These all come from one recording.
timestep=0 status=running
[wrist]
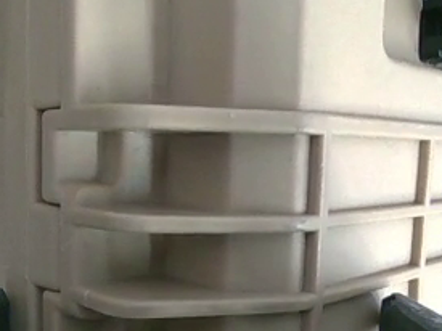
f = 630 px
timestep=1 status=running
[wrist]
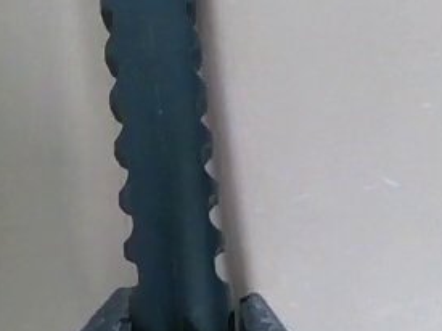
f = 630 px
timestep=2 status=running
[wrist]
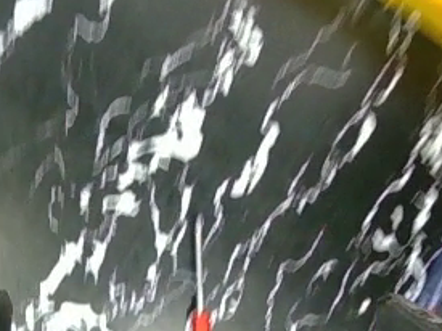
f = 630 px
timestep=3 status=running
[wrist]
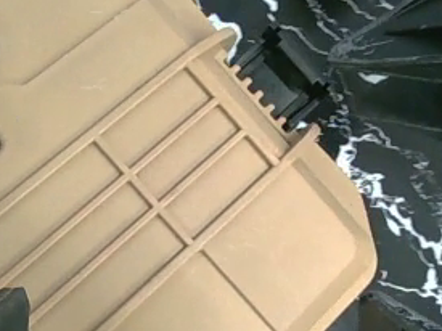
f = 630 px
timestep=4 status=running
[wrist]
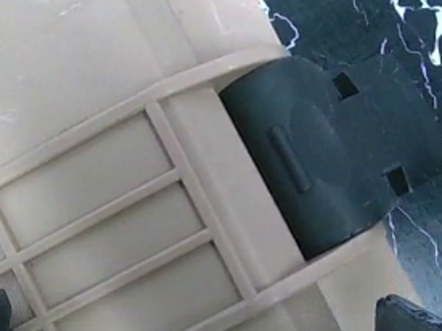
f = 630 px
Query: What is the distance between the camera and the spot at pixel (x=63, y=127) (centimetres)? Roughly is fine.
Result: around 15 cm
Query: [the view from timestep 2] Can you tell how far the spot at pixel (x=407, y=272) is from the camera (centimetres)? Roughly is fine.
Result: around 45 cm
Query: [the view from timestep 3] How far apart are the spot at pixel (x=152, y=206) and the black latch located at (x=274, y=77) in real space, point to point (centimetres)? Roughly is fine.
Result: around 15 cm
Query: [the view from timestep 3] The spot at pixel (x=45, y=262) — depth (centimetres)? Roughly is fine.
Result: around 22 cm
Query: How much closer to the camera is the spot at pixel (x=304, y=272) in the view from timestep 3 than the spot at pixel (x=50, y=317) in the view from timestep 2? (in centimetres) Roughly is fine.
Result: 13 cm
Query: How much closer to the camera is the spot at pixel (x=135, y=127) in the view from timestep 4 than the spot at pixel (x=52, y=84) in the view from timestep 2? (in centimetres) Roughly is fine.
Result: 25 cm
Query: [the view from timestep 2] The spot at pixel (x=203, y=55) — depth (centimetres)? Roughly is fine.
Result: around 43 cm
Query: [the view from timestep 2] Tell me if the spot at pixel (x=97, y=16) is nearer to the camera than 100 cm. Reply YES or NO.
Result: YES
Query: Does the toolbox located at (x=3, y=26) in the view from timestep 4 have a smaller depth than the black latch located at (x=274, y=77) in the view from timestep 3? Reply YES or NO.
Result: YES
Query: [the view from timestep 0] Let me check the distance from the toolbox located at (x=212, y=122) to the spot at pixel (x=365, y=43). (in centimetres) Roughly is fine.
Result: around 5 cm
